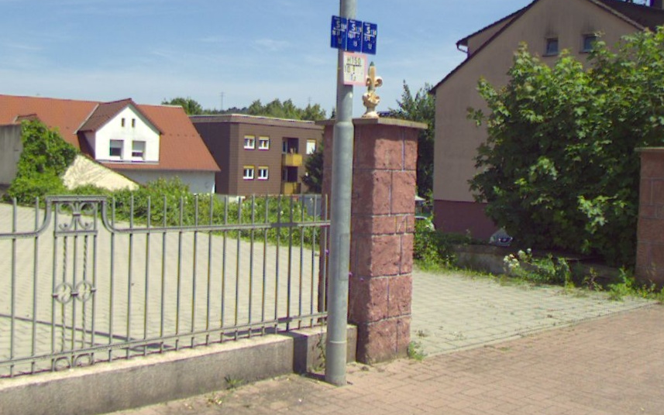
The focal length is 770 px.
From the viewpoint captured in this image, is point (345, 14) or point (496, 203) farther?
point (496, 203)

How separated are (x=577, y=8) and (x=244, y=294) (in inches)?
1303

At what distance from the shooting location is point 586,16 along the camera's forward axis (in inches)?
1467

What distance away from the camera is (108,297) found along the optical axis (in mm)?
7859

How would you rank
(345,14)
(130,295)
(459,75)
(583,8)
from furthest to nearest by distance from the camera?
(459,75) > (583,8) > (130,295) > (345,14)

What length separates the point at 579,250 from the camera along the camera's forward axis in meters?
11.3

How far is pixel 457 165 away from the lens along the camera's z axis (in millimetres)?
41835

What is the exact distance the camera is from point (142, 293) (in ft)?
27.0

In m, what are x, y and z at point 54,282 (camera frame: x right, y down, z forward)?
(-3.24, 0.85, 8.69)

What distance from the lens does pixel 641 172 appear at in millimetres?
10732

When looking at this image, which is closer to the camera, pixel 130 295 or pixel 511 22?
pixel 130 295

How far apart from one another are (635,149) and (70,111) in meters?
39.5

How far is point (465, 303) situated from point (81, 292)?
4.14 m

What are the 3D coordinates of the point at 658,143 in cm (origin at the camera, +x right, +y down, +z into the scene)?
(422, -82, 1077)

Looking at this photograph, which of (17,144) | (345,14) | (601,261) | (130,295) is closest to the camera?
(345,14)

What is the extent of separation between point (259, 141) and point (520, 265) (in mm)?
63908

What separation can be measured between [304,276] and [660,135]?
264 inches

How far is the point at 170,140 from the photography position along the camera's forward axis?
4681 centimetres

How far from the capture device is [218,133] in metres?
72.3

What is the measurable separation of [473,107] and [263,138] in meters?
62.3

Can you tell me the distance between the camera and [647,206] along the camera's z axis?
10.2 metres

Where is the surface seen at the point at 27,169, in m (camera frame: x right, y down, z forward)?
(-10.72, -1.27, 25.92)

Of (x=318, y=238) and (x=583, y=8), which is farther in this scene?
(x=583, y=8)
